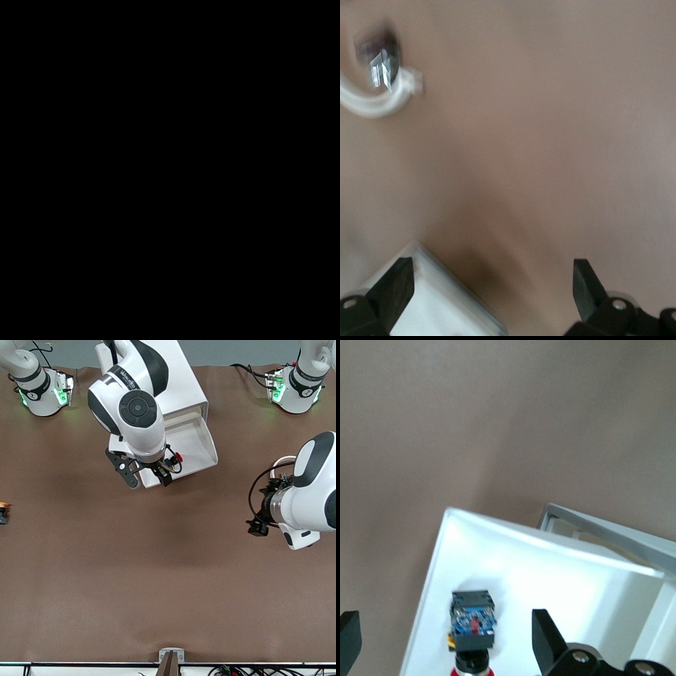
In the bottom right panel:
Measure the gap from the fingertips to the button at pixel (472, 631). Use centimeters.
7.8 cm.
